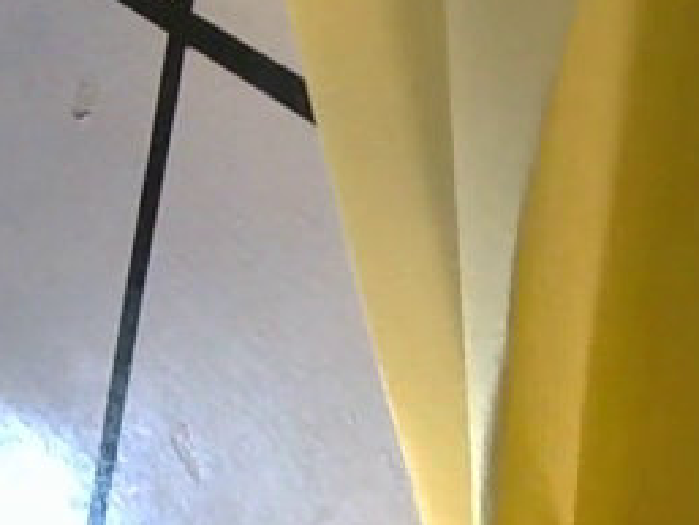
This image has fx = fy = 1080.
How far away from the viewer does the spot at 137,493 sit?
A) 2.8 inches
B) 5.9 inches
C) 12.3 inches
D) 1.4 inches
B

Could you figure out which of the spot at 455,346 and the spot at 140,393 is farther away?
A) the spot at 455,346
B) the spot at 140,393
B

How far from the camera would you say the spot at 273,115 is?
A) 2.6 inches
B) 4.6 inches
B

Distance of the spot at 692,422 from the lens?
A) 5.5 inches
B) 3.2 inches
B

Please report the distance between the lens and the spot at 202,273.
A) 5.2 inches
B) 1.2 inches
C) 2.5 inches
A

